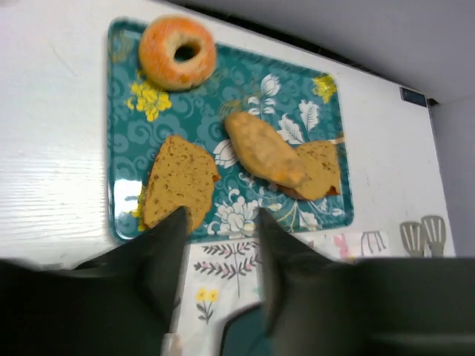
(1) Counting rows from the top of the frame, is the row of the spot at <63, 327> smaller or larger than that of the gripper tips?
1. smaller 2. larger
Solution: 2
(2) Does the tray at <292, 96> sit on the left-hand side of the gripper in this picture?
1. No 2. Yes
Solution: 1
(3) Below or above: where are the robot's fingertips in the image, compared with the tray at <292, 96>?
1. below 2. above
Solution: 1
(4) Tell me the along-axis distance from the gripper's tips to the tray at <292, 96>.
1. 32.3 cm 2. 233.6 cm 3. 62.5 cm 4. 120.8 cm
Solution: 1
